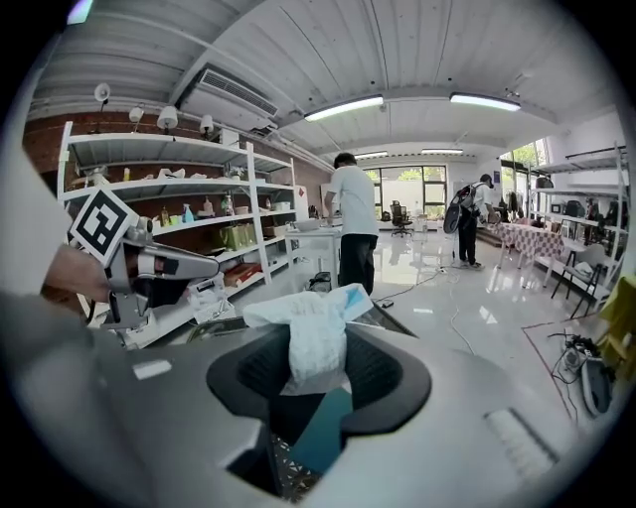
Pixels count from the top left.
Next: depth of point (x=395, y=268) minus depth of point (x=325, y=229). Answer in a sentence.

With point (x=325, y=229) set to zero depth, point (x=395, y=268) sits at 0.76 m.

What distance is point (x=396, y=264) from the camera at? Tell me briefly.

Looking through the camera, point (x=396, y=264) is about 2.38 m away.

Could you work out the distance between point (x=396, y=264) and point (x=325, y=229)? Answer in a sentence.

The vector from point (x=396, y=264) to point (x=325, y=229) has a length of 1.59 m.

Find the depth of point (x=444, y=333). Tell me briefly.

The image puts point (x=444, y=333) at a depth of 0.90 m.

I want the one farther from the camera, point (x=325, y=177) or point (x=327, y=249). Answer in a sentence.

Between point (x=325, y=177) and point (x=327, y=249), the object deeper in the scene is point (x=325, y=177).

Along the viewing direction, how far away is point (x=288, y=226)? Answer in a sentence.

From where the picture was taken, point (x=288, y=226) is about 2.66 m away.

